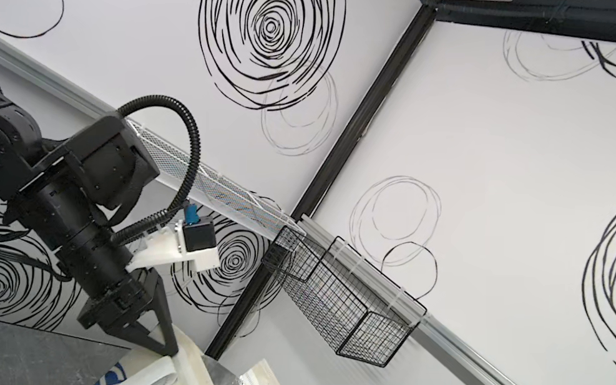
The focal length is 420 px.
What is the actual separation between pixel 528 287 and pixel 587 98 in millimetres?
306

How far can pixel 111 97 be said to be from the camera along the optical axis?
0.708 meters

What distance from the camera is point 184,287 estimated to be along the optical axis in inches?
36.98

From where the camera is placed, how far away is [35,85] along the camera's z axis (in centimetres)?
63.7

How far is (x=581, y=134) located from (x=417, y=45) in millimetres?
418

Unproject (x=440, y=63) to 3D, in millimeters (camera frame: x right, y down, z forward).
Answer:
(276, -251, 998)

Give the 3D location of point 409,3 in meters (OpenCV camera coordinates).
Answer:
(0.214, -0.382, 1.027)

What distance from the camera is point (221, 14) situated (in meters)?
0.779

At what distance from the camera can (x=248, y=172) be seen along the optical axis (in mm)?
928

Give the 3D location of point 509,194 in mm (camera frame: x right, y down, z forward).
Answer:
(345, 11, 794)

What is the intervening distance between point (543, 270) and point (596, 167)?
0.167 m

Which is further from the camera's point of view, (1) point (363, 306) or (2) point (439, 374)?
(1) point (363, 306)

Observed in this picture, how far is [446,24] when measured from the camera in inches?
40.47

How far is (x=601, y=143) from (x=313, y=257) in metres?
0.537

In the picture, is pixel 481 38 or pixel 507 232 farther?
pixel 481 38

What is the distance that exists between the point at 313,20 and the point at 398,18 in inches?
9.11

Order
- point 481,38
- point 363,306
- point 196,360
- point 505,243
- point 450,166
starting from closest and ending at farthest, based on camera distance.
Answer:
point 196,360 → point 505,243 → point 363,306 → point 450,166 → point 481,38

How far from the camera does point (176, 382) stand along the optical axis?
0.381 meters

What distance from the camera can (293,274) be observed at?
972mm

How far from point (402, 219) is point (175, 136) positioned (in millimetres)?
489

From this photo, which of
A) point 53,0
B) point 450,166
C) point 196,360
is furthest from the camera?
point 450,166

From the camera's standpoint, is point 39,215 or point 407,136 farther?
point 407,136

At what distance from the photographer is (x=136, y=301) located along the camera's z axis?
1.192 feet
